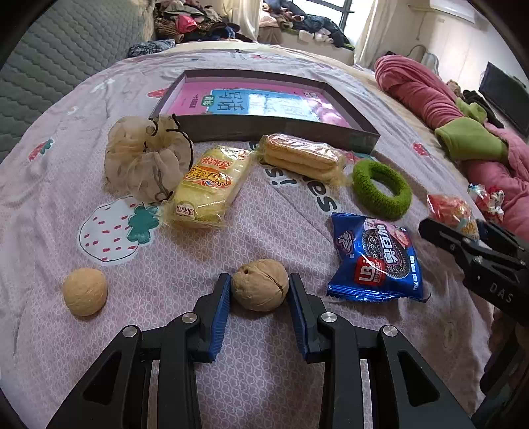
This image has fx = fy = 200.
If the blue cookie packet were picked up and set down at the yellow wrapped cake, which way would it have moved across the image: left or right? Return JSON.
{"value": "left"}
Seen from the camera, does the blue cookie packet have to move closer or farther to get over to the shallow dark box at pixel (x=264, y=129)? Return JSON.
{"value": "farther"}
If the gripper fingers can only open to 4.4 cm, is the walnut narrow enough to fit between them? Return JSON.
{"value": true}
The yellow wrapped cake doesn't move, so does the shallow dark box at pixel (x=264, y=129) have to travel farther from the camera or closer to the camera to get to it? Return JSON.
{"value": "closer"}
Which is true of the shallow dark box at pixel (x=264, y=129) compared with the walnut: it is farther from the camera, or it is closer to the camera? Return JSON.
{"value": "farther"}
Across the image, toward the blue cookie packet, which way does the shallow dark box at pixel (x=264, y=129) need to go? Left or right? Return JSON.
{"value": "right"}
